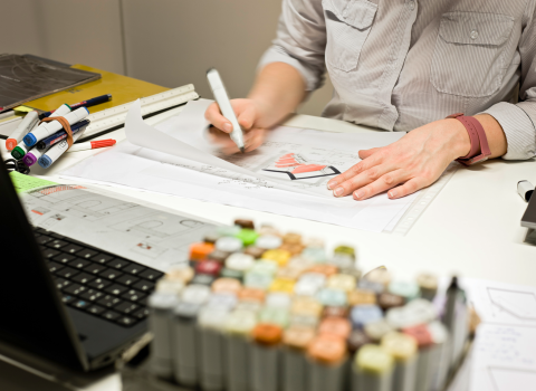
Question: What is the depth value of pixel (508, 11)? Answer in cm. A rough figure will do.
Answer: In camera coordinates, pixel (508, 11) has a depth of 118cm.

Question: Guess how far the laptop keyboard is from the lens. Answer in cm. A rough figure will do.
Answer: The estimated depth of the laptop keyboard from the camera is 81cm.

Question: Tell me how far into the scene the shirt cuff located at (294, 63) sits, measured from the camera. Answer in cm. A rough figure will do.
Answer: In this image, the depth of the shirt cuff located at (294, 63) is roughly 142cm.

Question: Could you estimate how much farther the ruler located at (146, 110) is from the camera than pixel (228, 190)? Answer in cm. A rough figure will do.
Answer: The distance from the camera to the ruler located at (146, 110) exceeds that to pixel (228, 190) by 27cm.

Question: Is the white marker pen located at (226, 106) more than 150cm from where the picture was taken? Yes or no?
Answer: No

